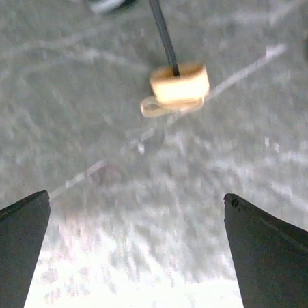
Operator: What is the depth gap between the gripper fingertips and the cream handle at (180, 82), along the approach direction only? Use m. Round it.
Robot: 0.15 m
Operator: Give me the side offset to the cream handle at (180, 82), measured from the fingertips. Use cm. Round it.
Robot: right by 4 cm
